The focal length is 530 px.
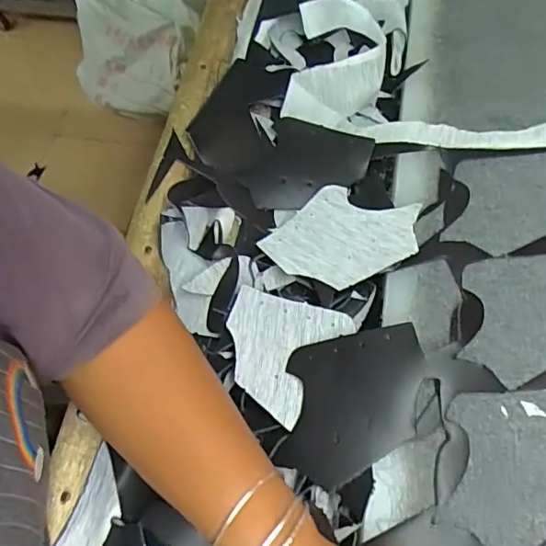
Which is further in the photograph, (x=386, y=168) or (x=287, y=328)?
(x=386, y=168)

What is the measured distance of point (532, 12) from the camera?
67.1cm

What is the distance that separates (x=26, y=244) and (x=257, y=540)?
20.4cm

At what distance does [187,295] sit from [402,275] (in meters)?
0.188

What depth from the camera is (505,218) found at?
47.7 centimetres

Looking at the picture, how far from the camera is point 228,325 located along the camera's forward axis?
43.0cm

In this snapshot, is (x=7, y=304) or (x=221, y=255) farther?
(x=221, y=255)

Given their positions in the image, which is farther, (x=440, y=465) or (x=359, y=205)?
(x=359, y=205)

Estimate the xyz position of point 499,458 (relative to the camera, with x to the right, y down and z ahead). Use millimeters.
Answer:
(166, 136, 386)

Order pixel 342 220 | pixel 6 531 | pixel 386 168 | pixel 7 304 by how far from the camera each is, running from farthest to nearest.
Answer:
pixel 386 168
pixel 342 220
pixel 7 304
pixel 6 531

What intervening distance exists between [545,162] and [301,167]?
0.233 meters

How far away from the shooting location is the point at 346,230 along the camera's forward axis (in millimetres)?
482

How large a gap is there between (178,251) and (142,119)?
4.365 ft

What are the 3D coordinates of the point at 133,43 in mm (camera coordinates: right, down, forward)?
(-393, -647, 1485)

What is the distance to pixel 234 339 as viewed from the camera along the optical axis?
1.394 ft

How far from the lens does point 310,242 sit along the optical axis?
480 mm

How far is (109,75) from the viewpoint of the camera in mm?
1596

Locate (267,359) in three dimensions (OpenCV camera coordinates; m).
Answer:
(-0.004, 0.070, 0.424)

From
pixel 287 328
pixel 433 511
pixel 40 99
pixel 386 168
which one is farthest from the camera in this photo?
pixel 40 99

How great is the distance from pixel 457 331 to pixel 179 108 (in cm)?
33.4

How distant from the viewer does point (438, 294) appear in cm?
44.9

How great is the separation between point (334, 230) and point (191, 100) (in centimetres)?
19.3

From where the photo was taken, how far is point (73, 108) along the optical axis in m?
1.696
